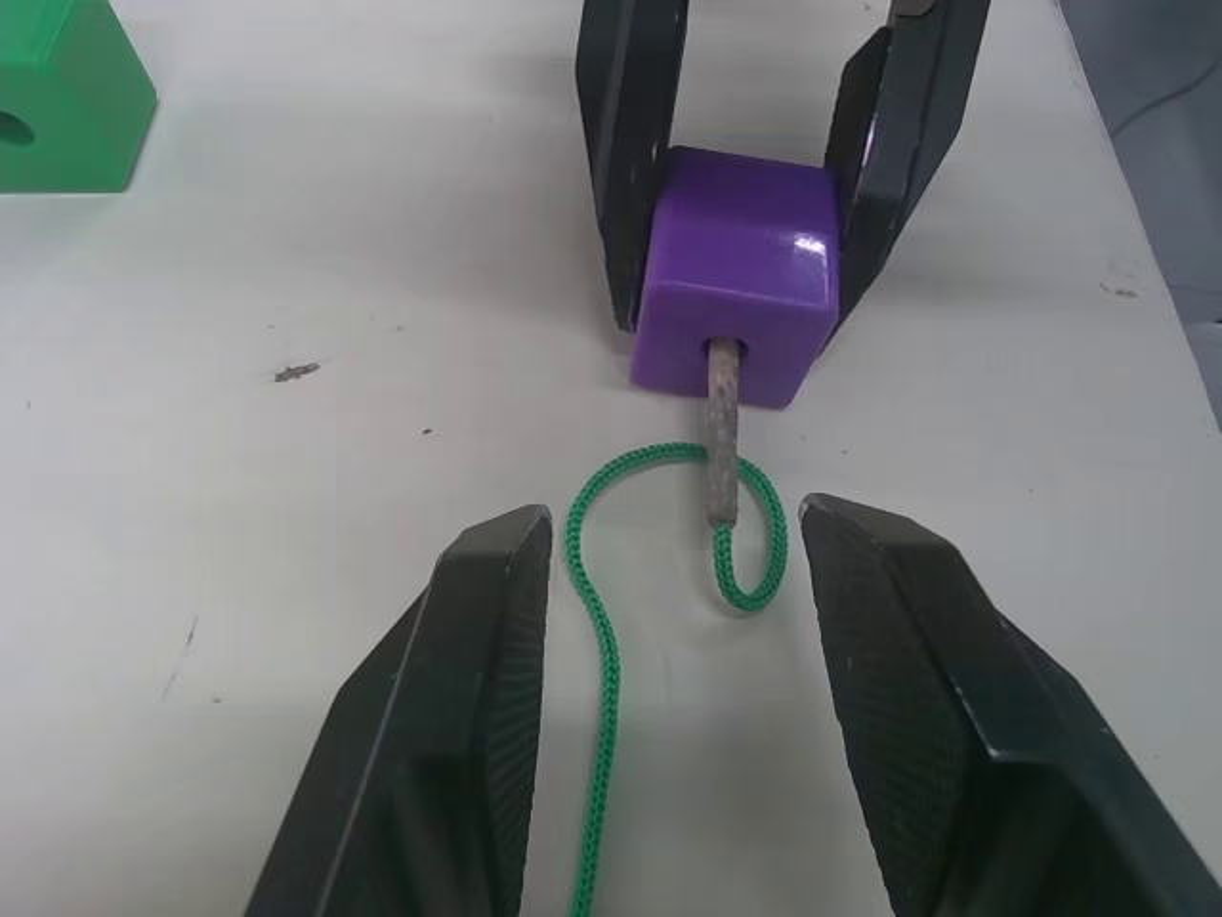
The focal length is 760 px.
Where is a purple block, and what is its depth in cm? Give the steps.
Pixel: (745, 247)
Opposite edges: (648, 265), (837, 294)
Span in pixels = √((837 - 648)² + (294 - 265)²) = 191 px
Real span ≈ 2.8 cm
Distance from the camera = focal length · real span / span in pixels = 760 · 2.8 / 191 = 11.1 cm
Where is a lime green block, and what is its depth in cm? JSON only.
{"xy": [79, 96], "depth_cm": 13.2}
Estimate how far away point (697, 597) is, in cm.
11.5
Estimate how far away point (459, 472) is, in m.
0.122
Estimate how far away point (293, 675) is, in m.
0.106
